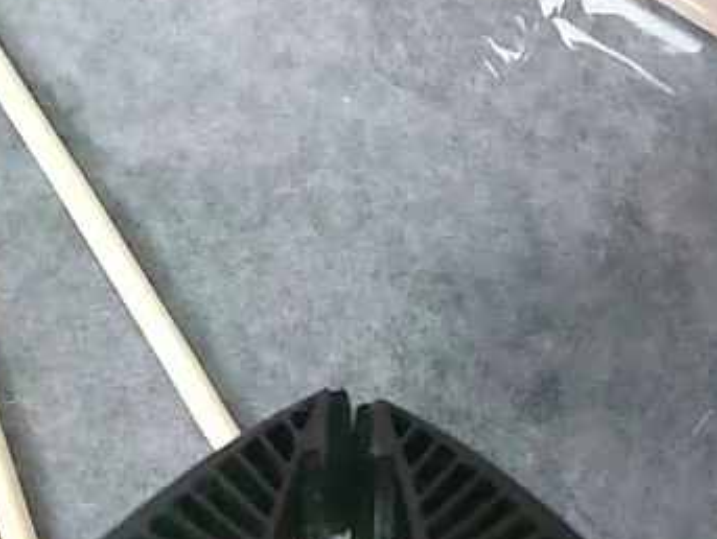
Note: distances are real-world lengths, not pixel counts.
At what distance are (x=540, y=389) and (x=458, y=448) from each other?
0.06 m

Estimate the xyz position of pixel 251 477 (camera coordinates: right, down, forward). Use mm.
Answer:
(-12, 24, 111)

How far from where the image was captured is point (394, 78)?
0.602ft

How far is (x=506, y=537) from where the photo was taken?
3.93 inches

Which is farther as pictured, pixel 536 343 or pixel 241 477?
pixel 536 343

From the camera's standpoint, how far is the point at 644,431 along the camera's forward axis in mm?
170

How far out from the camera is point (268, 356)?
17.9 cm

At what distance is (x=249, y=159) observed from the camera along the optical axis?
7.27 inches

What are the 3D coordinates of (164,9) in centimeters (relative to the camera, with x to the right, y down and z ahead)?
(-3.8, -5.2, 19.0)

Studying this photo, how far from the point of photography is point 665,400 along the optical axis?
17.0 cm

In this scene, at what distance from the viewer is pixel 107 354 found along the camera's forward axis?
7.18 inches

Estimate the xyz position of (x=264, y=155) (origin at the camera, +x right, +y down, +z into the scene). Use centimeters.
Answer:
(-1.8, -2.2, 18.4)

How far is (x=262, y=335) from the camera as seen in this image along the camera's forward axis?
18.0 cm

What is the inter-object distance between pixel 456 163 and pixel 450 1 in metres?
0.03

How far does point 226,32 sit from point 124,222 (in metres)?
0.04

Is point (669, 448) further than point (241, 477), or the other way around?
point (669, 448)

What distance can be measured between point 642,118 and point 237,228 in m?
0.08

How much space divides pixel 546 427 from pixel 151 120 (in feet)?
0.32

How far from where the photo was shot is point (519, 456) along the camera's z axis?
172 mm

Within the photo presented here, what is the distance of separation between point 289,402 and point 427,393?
1.02 inches

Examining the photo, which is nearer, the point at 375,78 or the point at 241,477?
the point at 241,477
